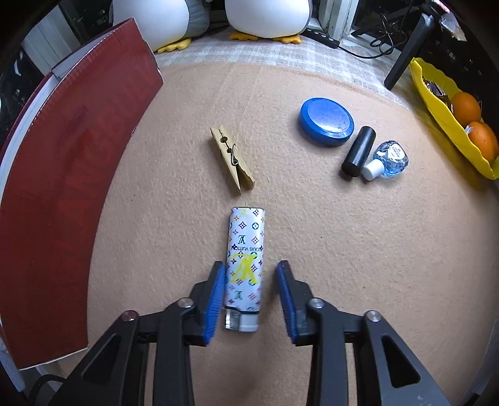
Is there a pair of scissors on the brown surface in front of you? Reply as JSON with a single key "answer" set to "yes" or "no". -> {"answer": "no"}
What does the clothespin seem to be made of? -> Wood, with a metal spring
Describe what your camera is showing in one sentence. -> Two black gripper fingers with blue tips are on either side of a patterned white lighter on a brown surface, with a clothespin, a round blue item, a black cylinder and a small clear bottle beyond it, and a yellow bowl of orange fruit and two penguin-like figures near the edges.
Could you tell me whether the patterned white lighter at (246, 237) would fit into a gap 10 millimetres wide? Return a boolean. -> false
